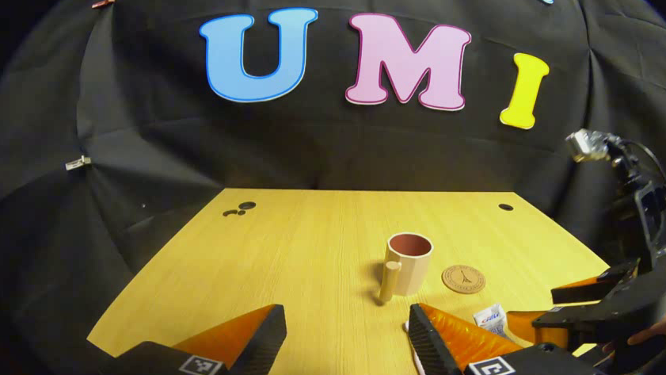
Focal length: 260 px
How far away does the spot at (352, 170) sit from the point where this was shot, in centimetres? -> 77.6
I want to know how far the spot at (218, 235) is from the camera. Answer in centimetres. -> 57.4
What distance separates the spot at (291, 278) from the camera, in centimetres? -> 44.3
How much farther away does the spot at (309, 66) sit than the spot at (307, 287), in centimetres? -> 19.1
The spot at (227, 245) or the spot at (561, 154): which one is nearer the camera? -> spot at (227, 245)
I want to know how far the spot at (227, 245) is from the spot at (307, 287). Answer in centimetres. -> 23.2
